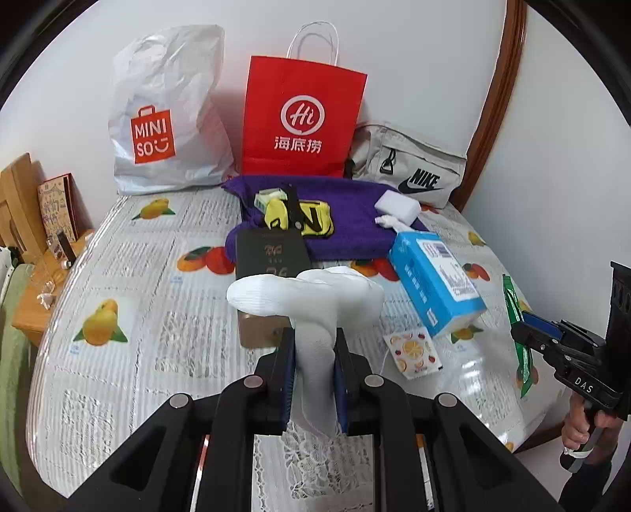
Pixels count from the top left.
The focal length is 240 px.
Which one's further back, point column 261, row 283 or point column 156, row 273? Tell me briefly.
My answer is point column 156, row 273.
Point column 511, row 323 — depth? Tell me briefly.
About 6.5 inches from the camera.
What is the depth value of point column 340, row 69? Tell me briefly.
It's 13.3 inches away.
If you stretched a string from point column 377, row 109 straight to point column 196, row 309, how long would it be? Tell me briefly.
Approximately 24.4 inches.
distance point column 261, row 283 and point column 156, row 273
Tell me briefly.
Looks like 9.3 inches.
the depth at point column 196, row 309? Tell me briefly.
10.0 inches, roughly.
